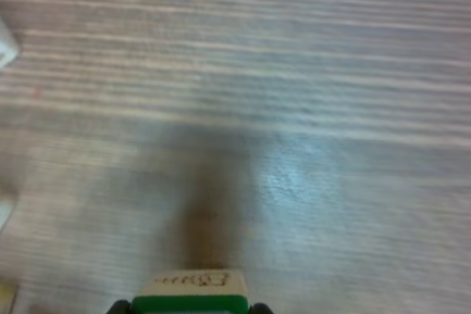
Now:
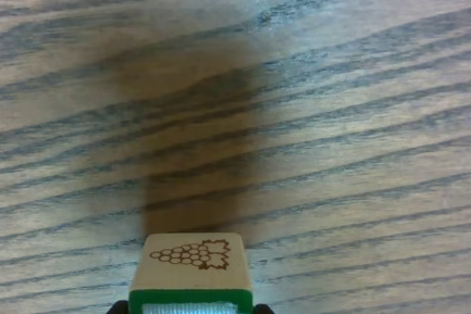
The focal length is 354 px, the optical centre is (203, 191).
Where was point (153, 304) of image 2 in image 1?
moved
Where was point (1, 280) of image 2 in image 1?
out of view
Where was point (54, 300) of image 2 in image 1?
out of view
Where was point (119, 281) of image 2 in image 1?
out of view
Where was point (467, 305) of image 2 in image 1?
out of view
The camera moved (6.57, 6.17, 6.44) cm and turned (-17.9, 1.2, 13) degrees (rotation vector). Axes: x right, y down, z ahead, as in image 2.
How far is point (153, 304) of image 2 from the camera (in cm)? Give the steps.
In image 1: it moved, so can't triangulate
Depth: about 8.1 cm
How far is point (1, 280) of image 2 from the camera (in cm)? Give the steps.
In image 1: out of view, so can't triangulate
Depth: about 11.7 cm
